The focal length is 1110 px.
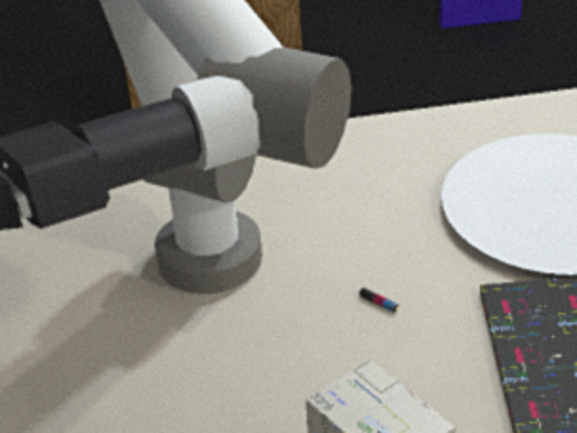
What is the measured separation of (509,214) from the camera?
4.078 feet

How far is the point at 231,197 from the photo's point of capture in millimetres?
1119

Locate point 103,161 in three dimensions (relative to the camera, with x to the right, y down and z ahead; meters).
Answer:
(-0.128, -0.039, 0.789)

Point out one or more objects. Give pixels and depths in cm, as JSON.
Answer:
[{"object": "plate", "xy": [558, 203], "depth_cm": 125.4}]

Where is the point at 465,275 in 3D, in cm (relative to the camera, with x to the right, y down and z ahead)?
(18.8, 6.3, 117.1)

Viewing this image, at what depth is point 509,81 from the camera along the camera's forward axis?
2.818 m

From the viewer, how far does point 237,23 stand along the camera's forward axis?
0.838m

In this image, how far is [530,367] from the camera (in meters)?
1.042

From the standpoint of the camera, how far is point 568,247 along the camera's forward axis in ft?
3.909

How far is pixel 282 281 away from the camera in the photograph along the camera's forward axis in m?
1.183

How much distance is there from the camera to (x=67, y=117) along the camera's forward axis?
2788 mm
